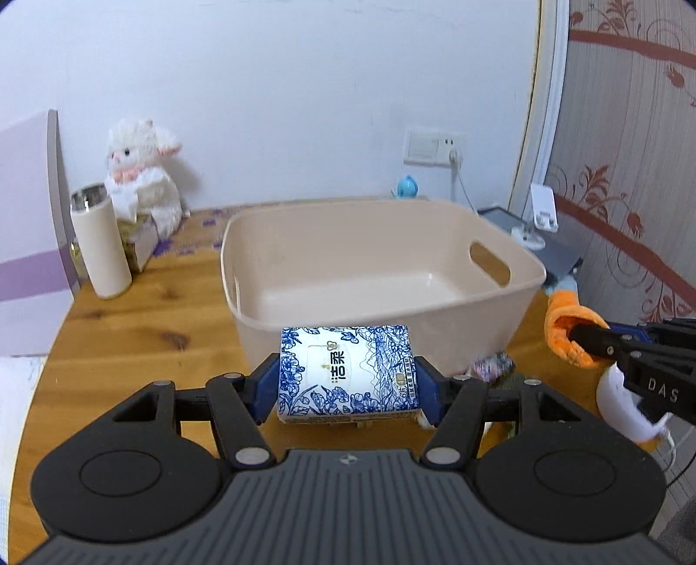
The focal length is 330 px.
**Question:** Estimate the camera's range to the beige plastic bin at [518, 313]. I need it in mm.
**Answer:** 276 mm.

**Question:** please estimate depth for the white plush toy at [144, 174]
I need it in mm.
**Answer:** 449 mm.

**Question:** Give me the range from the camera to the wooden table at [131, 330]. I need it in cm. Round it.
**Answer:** 33 cm.

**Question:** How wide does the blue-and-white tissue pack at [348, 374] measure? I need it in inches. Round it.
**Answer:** 2 in.

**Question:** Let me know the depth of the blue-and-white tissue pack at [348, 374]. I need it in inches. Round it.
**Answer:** 5 in.

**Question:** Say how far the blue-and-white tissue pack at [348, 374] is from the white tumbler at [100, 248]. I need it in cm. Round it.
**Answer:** 39 cm.

